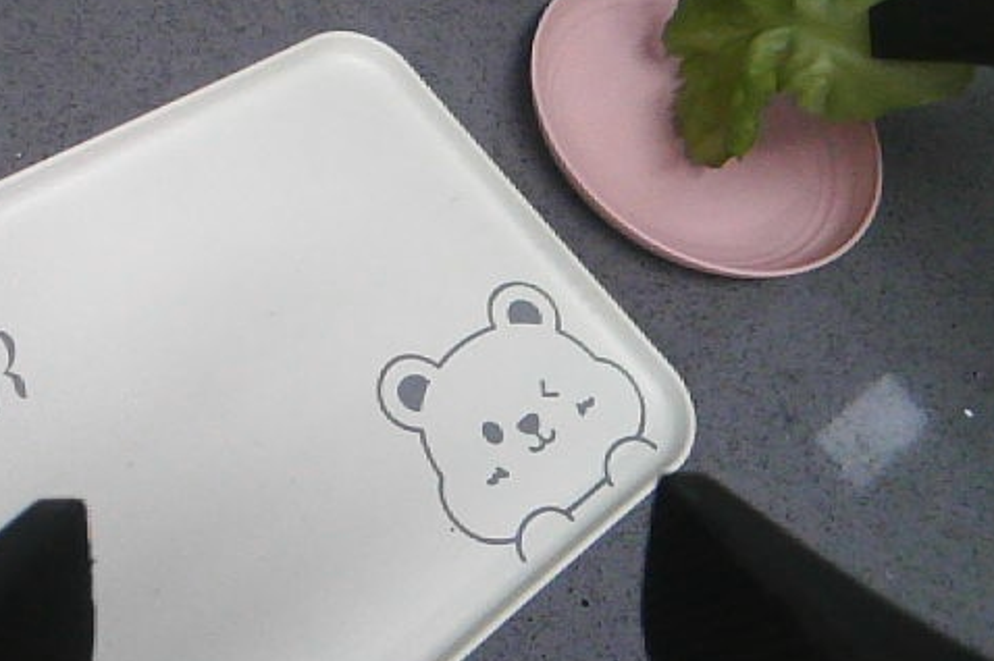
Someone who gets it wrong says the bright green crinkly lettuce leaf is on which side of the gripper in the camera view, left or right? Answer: left
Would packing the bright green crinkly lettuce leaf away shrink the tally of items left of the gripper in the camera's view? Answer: no
